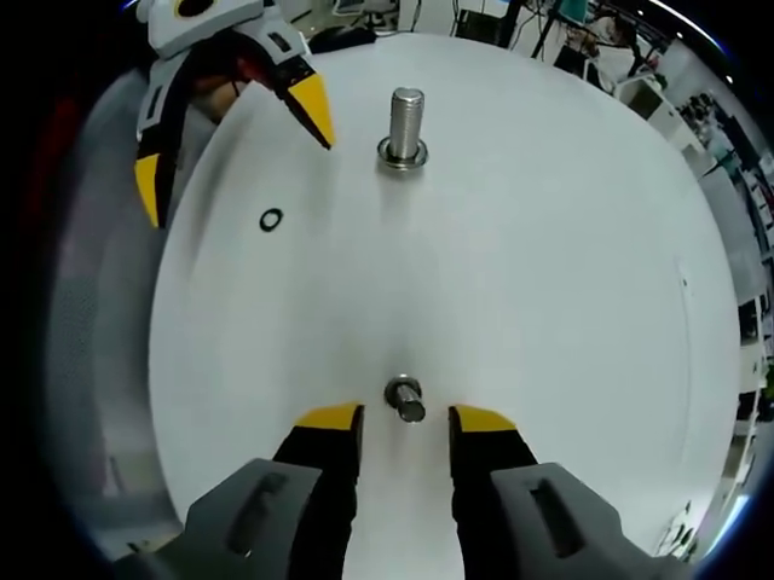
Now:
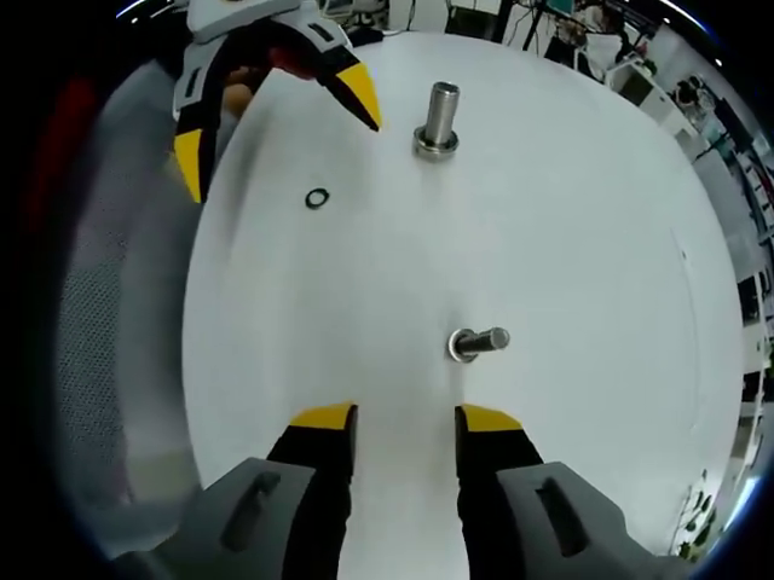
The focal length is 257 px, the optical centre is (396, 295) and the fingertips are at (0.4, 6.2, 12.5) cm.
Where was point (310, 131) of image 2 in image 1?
[277, 143]
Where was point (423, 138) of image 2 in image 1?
[388, 152]
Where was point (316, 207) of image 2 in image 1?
[270, 229]
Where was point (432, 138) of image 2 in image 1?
[396, 152]
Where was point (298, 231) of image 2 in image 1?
[252, 254]
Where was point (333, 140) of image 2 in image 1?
[296, 155]
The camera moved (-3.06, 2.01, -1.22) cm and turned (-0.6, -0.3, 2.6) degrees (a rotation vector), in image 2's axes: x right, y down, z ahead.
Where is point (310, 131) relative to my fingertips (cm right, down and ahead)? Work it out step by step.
In image 1: (277, 143)
Lens distortion: too large to triangulate
Depth: about 19.7 cm
Right of the camera: about -8.2 cm
Down from the camera: about -15.6 cm
From the fingertips = (right, down, depth) - fingertips = (-8.2, -15.6, 19.7) - (0.4, 6.2, 12.5) = (-8.6, -21.8, 7.2) cm
Would closing now pinch that exact spot? no
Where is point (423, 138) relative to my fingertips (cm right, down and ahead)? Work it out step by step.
In image 1: (388, 152)
Lens distortion: too large to triangulate
Depth: about 17.4 cm
Right of the camera: about 2.2 cm
Down from the camera: about -12.4 cm
From the fingertips = (right, down, depth) - fingertips = (2.2, -12.4, 17.4) - (0.4, 6.2, 12.5) = (1.8, -18.6, 4.9) cm
Would closing now pinch that exact spot? no
